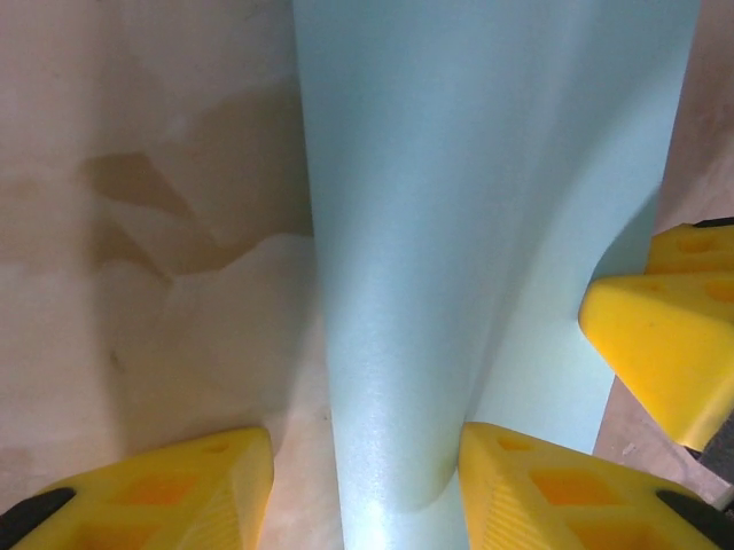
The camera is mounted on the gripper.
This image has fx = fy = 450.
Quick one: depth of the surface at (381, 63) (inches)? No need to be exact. 3 inches.
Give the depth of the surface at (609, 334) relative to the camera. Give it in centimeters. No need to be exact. Around 11 centimeters.
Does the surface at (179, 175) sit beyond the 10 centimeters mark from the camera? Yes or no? No
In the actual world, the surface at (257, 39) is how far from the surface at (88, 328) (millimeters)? Roughly 50 millimeters in a straight line.
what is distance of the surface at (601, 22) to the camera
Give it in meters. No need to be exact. Depth: 0.09 meters.
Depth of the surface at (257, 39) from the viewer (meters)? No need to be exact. Depth: 0.07 meters.
